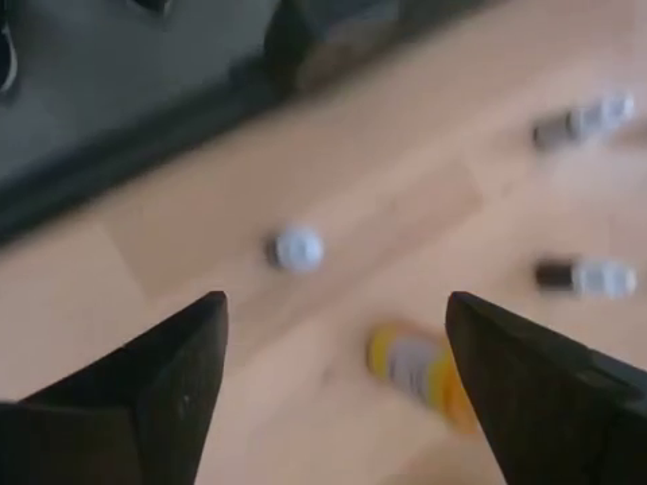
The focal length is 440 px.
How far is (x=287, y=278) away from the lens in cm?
21.6

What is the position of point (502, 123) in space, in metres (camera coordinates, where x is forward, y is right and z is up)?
(0.260, 0.102, 0.069)

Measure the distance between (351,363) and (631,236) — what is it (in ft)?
0.65

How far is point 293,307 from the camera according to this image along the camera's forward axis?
0.710ft

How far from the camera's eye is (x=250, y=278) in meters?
0.21

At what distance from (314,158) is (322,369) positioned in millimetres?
106

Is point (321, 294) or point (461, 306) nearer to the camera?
point (461, 306)

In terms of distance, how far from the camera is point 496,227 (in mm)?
256

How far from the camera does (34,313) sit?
0.588 ft

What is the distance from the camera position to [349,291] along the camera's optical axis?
0.23 metres

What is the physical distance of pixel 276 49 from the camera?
0.618 ft

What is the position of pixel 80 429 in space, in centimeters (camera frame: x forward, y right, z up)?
(5.0, -2.9, -2.2)

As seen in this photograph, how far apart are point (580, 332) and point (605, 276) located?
59 millimetres

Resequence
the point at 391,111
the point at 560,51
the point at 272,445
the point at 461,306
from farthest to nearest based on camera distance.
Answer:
the point at 560,51
the point at 391,111
the point at 272,445
the point at 461,306

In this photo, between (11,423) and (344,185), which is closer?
(11,423)

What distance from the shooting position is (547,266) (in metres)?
0.26

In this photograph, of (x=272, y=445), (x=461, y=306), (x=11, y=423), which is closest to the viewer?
(x=11, y=423)

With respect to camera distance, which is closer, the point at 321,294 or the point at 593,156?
the point at 321,294

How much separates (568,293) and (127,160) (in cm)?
25.4

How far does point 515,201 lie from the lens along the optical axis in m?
0.26

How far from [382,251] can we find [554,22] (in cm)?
18.2

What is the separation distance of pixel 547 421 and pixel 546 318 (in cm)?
21.1

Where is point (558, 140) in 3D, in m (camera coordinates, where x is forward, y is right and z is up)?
(0.253, 0.130, 0.056)
